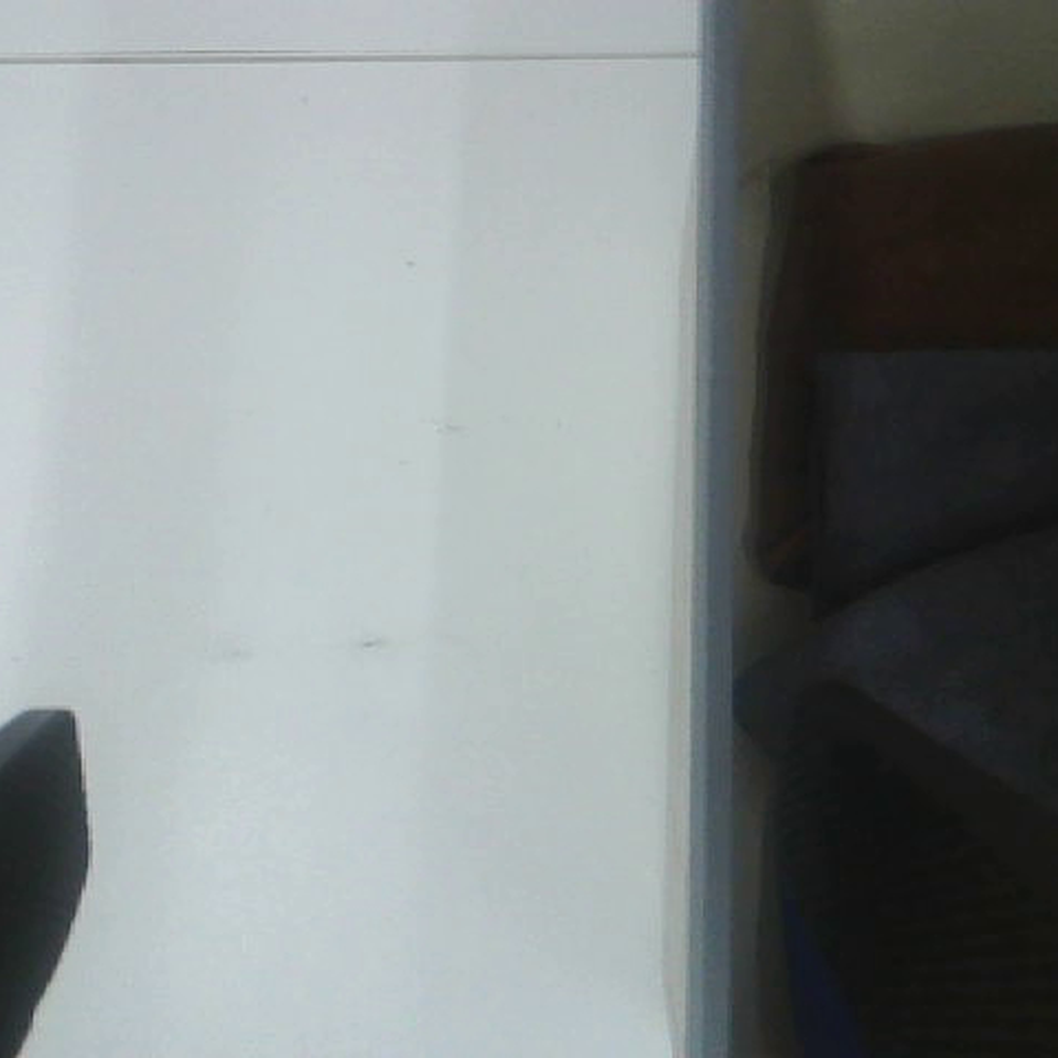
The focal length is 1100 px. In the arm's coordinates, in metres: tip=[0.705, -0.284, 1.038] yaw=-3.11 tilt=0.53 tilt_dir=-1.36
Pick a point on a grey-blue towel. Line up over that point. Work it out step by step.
Grey-blue towel: at (968, 463)
Going straight down, the gripper lands at: (481, 699)
Gap right in the picture: about 0.162 m
Gap up in the picture: about 0.078 m
Picture right, in the arm's axes = (cos(yaw), sin(yaw)) = (cos(-3.11), sin(-3.11)) = (-1.000, -0.032)
Picture up, in the arm's axes = (-sin(yaw), cos(yaw)) = (0.032, -1.000)
Move = gap right * picture right + gap up * picture up = 0.162 * (-1.000, -0.032) + 0.078 * (0.032, -1.000) = (-0.160, -0.083) m
Goal = tip + move = (0.705, -0.284) + (-0.160, -0.083) = (0.545, -0.367) m
Distance to move = sqrt((-0.160)^2 + (-0.083)^2) = 0.180 m
Lined up already (within 0.02 m)? 0.180 >= 0.02, so no
